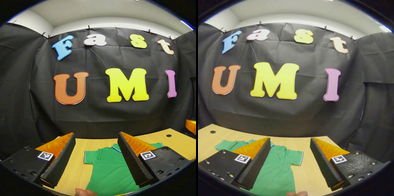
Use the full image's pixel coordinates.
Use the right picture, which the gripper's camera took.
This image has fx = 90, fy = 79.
Tell me how far into the scene the surface at (266, 104) sits, measured from the camera. (Unit: mm) Return JSON.
=> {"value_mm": 615}
Tell me how far into the scene the surface at (343, 66) sits, measured from the camera. (Unit: mm) Return JSON.
=> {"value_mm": 729}
Tell me how far into the scene the surface at (339, 141) sits, measured from the camera. (Unit: mm) Return JSON.
=> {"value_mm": 706}
Tell me how far into the scene the surface at (257, 76) sits, measured from the camera. (Unit: mm) Return JSON.
=> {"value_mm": 608}
Tell me how far into the scene the surface at (250, 126) sits, measured from the camera. (Unit: mm) Return JSON.
=> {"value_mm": 598}
Tell me how far into the scene the surface at (236, 80) sits, measured from the camera. (Unit: mm) Return JSON.
=> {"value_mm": 578}
how far between the surface at (250, 126) and the surface at (339, 141)
(Unit: mm) Return JSON.
=> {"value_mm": 846}
300mm: is the surface at (344, 85) farther than that from the camera? Return JSON.
=> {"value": true}
